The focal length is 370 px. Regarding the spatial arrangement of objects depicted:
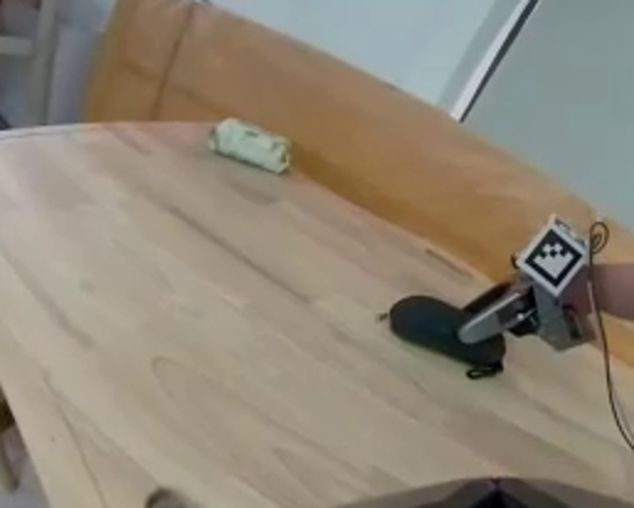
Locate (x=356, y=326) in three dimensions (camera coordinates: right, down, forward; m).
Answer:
(0.046, 0.091, 0.470)

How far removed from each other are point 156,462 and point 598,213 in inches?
32.62

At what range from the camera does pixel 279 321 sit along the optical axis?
438 millimetres

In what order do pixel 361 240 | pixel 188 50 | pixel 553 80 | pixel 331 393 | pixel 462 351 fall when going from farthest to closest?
pixel 188 50
pixel 553 80
pixel 361 240
pixel 462 351
pixel 331 393

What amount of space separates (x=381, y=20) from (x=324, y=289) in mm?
670

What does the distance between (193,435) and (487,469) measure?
274 millimetres

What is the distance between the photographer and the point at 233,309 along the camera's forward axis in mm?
432

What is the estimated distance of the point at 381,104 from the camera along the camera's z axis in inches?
32.09

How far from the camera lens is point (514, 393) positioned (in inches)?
16.96

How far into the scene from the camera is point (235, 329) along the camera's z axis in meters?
0.407

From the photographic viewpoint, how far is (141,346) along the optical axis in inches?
13.74

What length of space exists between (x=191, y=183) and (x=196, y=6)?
2.305ft

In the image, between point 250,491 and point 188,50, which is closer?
point 250,491

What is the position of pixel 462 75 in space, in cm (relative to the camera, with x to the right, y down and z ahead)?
(30.1, -42.4, 78.5)

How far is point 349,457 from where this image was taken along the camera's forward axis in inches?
11.83

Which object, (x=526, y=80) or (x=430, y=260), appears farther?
(x=526, y=80)

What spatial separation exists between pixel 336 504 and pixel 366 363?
0.580ft

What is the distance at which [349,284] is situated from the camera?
21.83 inches

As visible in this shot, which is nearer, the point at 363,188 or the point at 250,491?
the point at 250,491

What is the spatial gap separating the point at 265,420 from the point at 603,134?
1.015 metres

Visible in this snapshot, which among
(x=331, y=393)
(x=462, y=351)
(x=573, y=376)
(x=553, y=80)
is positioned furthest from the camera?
(x=553, y=80)

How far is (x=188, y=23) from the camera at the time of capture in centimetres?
105.4

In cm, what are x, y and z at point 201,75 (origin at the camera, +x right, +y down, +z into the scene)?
(-33.7, -47.6, 105.1)
